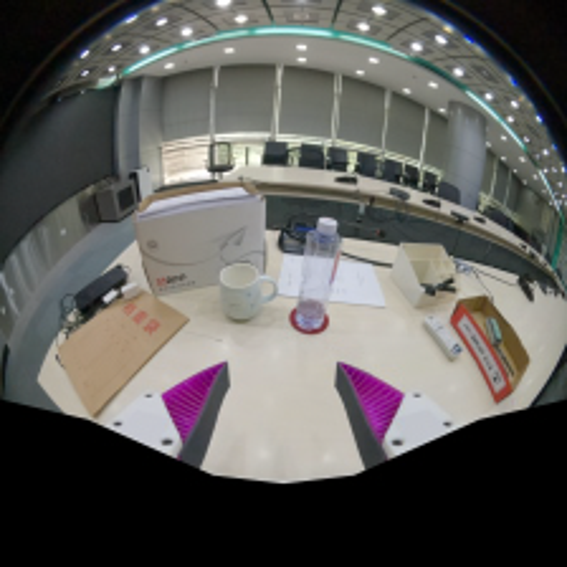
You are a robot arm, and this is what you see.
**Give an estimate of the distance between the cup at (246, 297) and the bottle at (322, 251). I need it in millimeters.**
177mm

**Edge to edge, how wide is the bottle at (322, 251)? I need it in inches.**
2.1in

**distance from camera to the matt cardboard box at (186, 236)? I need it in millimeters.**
452mm

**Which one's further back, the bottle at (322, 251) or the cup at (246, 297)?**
the cup

